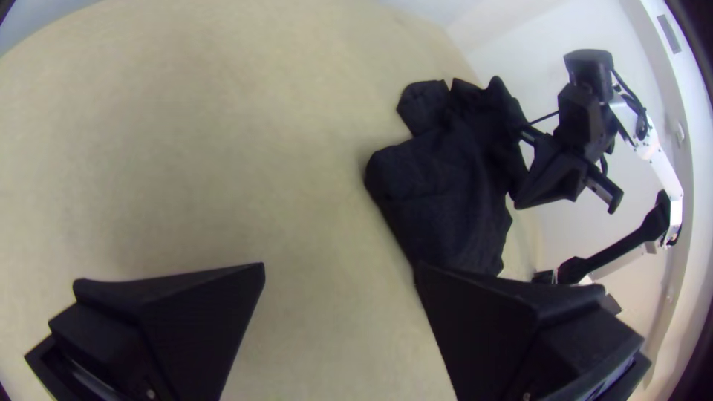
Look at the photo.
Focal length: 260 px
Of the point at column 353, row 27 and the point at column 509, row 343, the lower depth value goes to the point at column 509, row 343.
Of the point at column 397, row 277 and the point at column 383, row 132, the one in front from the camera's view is the point at column 397, row 277.
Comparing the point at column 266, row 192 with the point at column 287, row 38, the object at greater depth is the point at column 287, row 38.
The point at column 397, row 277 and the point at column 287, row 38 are 233 millimetres apart.
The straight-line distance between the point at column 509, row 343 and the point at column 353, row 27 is 343 millimetres.
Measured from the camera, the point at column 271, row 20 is 192 millimetres away.
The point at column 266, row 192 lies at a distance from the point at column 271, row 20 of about 175 millimetres.
